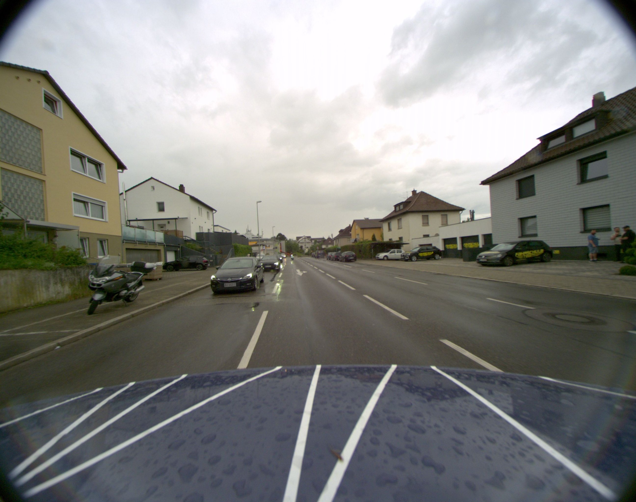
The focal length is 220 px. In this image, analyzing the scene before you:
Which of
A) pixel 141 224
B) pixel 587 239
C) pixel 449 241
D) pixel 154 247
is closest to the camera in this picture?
pixel 587 239

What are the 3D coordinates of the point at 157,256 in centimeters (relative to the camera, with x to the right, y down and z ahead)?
(-1629, 26, 2255)

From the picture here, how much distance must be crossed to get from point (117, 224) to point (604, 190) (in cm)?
3102

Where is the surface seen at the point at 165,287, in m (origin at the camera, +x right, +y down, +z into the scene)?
(-7.83, 1.73, 11.37)

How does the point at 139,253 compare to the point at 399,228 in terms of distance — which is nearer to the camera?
the point at 139,253

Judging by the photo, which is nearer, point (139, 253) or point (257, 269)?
point (257, 269)

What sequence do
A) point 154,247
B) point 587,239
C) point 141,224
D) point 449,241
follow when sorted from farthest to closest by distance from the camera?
point 141,224 → point 449,241 → point 154,247 → point 587,239

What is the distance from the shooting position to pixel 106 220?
52.4 feet

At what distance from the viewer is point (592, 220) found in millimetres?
12729

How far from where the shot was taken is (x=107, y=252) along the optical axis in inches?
629

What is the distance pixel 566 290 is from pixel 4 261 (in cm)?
1816

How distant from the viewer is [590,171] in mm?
14587

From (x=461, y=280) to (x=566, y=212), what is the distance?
30.3 feet

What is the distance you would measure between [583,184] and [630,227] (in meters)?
3.30

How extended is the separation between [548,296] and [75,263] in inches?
664

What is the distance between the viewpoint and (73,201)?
534 inches

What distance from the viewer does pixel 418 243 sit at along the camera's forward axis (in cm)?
3029

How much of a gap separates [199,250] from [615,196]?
3508cm

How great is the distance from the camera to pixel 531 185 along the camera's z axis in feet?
51.9

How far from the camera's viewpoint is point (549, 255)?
13.5 meters

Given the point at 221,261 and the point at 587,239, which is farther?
the point at 221,261

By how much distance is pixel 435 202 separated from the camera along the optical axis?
3315 centimetres

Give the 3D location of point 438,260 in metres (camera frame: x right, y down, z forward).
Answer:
(12.07, 0.74, 22.70)
